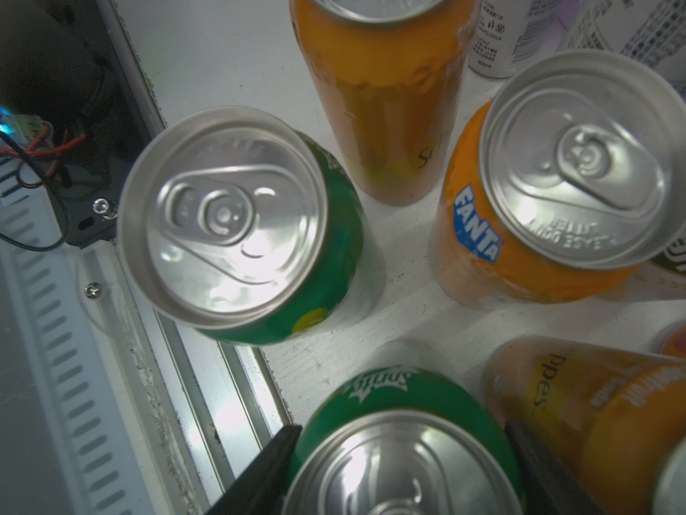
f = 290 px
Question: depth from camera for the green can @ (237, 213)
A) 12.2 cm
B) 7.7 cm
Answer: B

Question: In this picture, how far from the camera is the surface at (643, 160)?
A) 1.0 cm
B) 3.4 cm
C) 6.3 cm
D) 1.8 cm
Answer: C

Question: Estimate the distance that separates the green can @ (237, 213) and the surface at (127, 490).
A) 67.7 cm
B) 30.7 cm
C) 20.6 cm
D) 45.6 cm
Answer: C

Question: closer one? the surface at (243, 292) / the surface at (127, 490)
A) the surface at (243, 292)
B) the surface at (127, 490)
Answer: A

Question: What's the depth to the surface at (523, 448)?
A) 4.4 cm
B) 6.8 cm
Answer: B

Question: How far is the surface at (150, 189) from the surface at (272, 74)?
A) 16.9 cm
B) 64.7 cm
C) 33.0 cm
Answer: A

